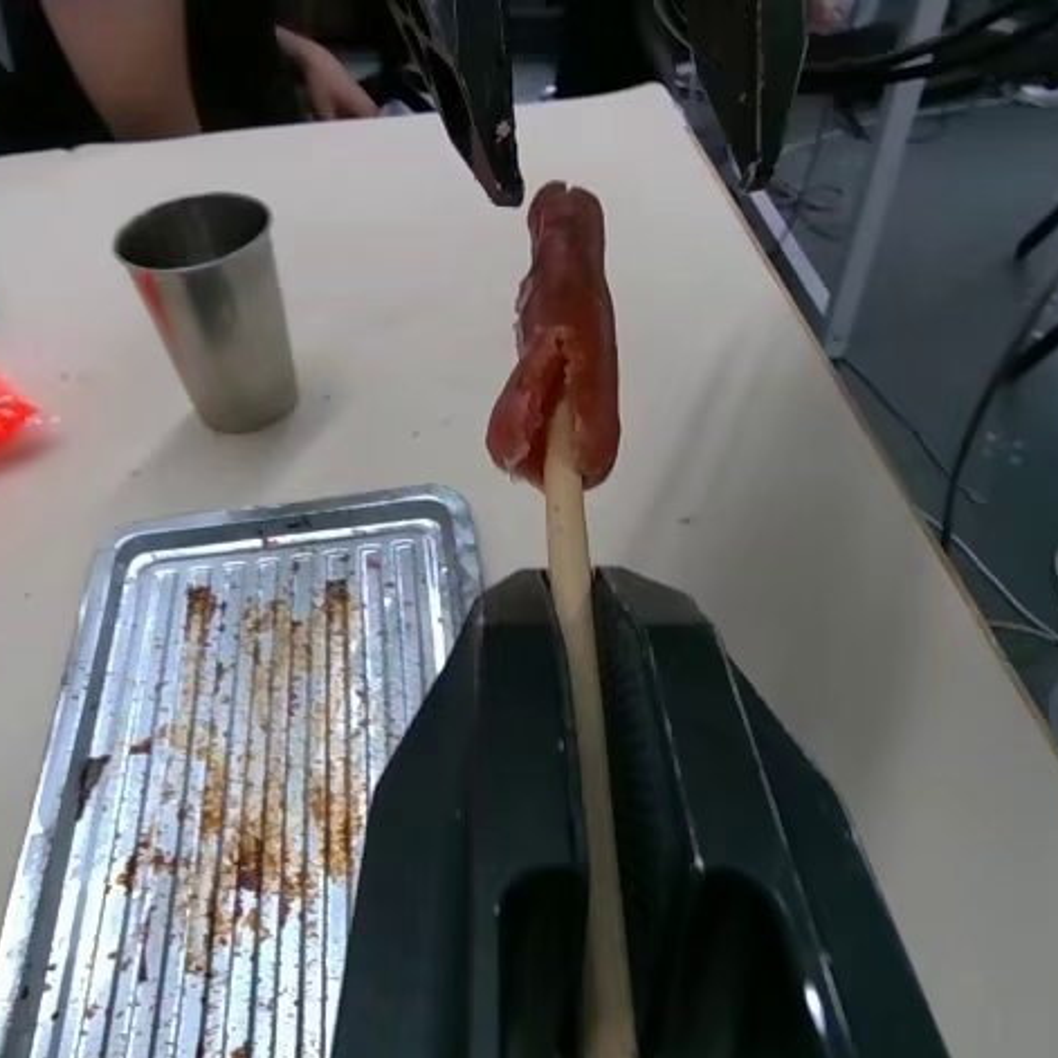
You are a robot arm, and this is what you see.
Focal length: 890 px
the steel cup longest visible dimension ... 10 cm.
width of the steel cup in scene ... 5 cm.
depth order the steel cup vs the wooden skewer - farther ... The steel cup.
